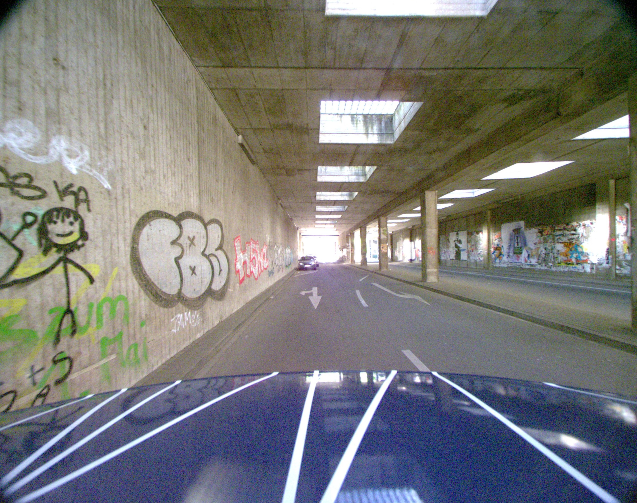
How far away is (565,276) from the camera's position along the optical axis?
485 inches

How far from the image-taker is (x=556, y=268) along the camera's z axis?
12.8m

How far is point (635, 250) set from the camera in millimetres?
3574

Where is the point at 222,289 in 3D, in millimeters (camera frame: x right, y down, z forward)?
(-2197, 853, 5181)

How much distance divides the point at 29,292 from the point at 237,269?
468cm

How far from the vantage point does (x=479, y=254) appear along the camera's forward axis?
1876 cm

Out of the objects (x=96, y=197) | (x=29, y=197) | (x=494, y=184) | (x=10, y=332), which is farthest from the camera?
(x=494, y=184)

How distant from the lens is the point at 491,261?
1746 cm

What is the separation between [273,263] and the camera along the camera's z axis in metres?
11.8

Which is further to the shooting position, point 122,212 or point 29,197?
point 122,212

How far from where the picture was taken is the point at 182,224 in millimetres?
3724

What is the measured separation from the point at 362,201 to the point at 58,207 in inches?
547

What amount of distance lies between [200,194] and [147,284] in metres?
2.09

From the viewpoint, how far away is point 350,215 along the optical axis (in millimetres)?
19595

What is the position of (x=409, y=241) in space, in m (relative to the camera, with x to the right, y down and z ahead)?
(12.57, -1.37, 32.12)

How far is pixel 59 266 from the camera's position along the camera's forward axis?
1.92 m

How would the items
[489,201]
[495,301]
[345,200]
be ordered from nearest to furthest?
[495,301]
[345,200]
[489,201]

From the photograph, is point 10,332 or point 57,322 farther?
point 57,322

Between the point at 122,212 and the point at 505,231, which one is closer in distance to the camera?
the point at 122,212

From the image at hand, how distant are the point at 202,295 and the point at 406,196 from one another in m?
11.3

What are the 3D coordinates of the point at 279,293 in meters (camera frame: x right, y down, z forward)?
(-1.74, 1.87, 10.13)

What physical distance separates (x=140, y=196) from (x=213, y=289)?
2427 millimetres

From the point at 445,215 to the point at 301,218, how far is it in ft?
44.4
